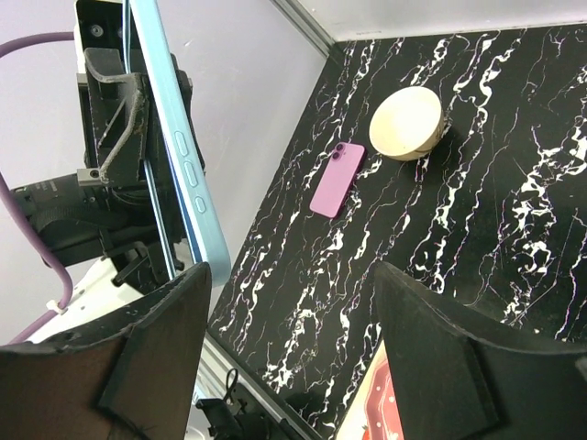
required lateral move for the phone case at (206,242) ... Left
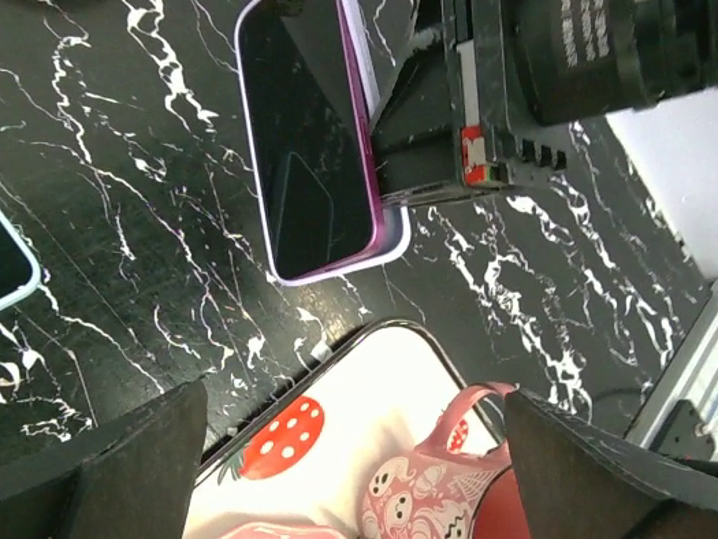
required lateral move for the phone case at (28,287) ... Left
